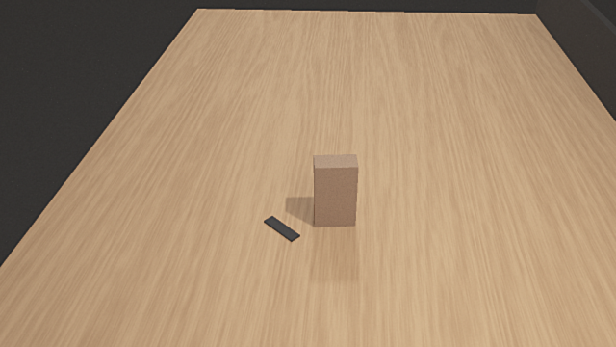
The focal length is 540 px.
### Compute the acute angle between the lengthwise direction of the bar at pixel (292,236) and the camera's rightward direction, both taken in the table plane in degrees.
Roughly 46°.

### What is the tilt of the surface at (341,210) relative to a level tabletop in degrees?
Roughly 90°.

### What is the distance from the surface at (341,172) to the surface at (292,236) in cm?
Roughly 14.7 cm.

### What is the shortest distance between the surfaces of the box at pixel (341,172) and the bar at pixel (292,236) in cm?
Roughly 3.5 cm.

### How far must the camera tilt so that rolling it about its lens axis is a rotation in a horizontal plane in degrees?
Roughly 54°.

